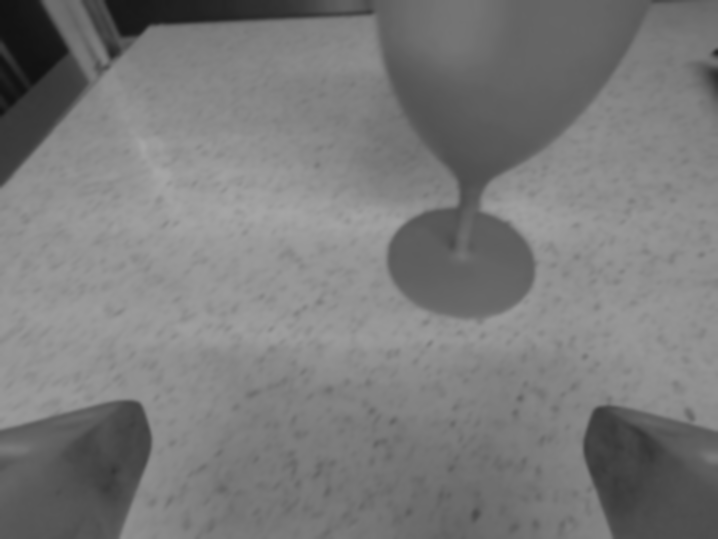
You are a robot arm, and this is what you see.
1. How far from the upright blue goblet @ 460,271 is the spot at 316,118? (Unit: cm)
17.6 cm
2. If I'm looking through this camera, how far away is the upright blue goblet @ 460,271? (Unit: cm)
22.0 cm
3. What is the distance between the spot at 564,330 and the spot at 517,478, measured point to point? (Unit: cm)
7.1 cm
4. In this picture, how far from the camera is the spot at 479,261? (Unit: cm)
22.3 cm
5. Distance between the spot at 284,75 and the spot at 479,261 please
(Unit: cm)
25.3 cm
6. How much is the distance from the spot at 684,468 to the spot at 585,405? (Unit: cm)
12.0 cm
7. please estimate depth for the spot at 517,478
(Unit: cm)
16.1 cm
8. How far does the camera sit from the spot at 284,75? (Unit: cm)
37.3 cm
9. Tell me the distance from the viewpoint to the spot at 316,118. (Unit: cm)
32.6 cm
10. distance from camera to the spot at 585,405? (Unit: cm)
17.6 cm
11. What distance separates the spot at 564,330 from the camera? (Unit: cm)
19.8 cm
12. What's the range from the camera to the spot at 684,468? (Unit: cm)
6.6 cm
